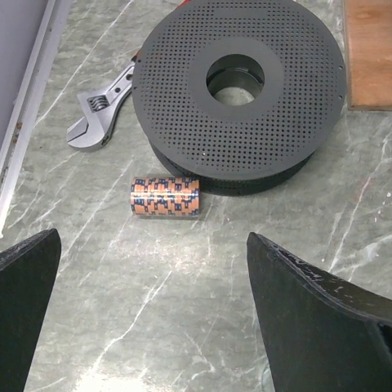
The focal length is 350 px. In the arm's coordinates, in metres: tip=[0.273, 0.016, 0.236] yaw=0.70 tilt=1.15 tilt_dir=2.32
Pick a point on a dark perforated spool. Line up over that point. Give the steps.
Dark perforated spool: pixel (239, 90)
Spot straight below the gripper: (183, 271)
Gap right in the image ~ 0.064 m
Gap up in the image ~ 0.202 m
Image right, in the arm's axes = (cos(yaw), sin(yaw)) = (cos(0.70), sin(0.70)) = (0.765, 0.644)
Image up, in the arm's axes = (-sin(yaw), cos(yaw)) = (-0.644, 0.765)
Move = gap right * image right + gap up * image up = 0.064 * (0.765, 0.644) + 0.202 * (-0.644, 0.765) = (-0.081, 0.196) m
New position = tip + move = (0.273, 0.016) + (-0.081, 0.196) = (0.192, 0.212) m
Distance to move = sqrt((-0.081)**2 + 0.196**2) = 0.212 m
Lined up before moving (within 0.02 m)? 0.212 >= 0.02, so no
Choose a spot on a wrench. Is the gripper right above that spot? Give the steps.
Wrench: pixel (99, 122)
Spot straight below the gripper: (183, 271)
Gap right in the image ~ -0.094 m
Gap up in the image ~ 0.164 m
Image right, in the arm's axes = (cos(yaw), sin(yaw)) = (cos(0.70), sin(0.70)) = (0.765, 0.644)
Image up, in the arm's axes = (-sin(yaw), cos(yaw)) = (-0.644, 0.765)
Move = gap right * image right + gap up * image up = -0.094 * (0.765, 0.644) + 0.164 * (-0.644, 0.765) = (-0.178, 0.065) m
New position = tip + move = (0.273, 0.016) + (-0.178, 0.065) = (0.095, 0.081) m
Distance to move = sqrt((-0.178)**2 + 0.065**2) = 0.189 m
Lined up (within 0.02 m)? 0.189 >= 0.02, so no
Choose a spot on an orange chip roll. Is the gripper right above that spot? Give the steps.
Orange chip roll: pixel (165, 197)
Spot straight below the gripper: (183, 271)
Gap right in the image ~ -0.016 m
Gap up in the image ~ 0.070 m
Image right, in the arm's axes = (cos(yaw), sin(yaw)) = (cos(0.70), sin(0.70)) = (0.765, 0.644)
Image up, in the arm's axes = (-sin(yaw), cos(yaw)) = (-0.644, 0.765)
Move = gap right * image right + gap up * image up = -0.016 * (0.765, 0.644) + 0.070 * (-0.644, 0.765) = (-0.057, 0.043) m
New position = tip + move = (0.273, 0.016) + (-0.057, 0.043) = (0.216, 0.059) m
Distance to move = sqrt((-0.057)**2 + 0.043**2) = 0.071 m
Lined up (within 0.02 m)? 0.071 >= 0.02, so no
